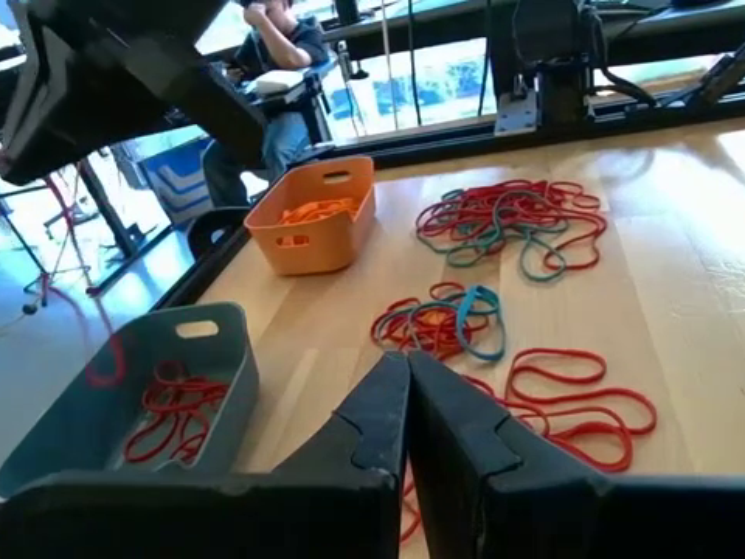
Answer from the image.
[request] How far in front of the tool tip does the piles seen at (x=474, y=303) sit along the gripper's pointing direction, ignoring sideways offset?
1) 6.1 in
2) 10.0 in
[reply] 2)
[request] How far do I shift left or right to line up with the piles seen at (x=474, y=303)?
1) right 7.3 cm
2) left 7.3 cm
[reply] 1)
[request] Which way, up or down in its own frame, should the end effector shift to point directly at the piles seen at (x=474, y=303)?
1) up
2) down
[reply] 2)
